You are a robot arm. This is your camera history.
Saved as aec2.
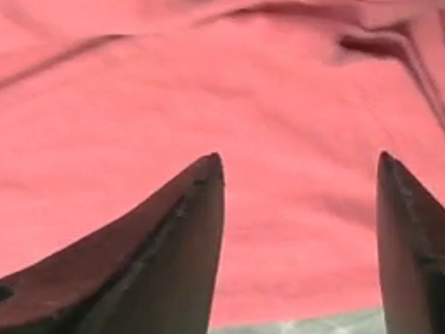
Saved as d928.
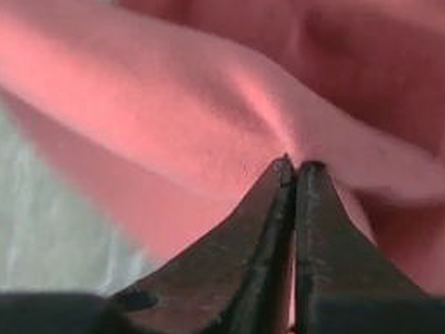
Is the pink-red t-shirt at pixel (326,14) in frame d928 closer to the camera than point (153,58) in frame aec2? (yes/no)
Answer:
no
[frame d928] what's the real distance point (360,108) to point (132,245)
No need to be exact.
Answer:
roughly 254 mm
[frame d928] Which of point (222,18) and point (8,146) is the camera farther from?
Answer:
point (8,146)
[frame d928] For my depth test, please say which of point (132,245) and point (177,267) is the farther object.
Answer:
point (132,245)
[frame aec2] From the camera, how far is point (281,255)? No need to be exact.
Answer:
roughly 264 mm
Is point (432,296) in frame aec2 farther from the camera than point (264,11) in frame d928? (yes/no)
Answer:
no
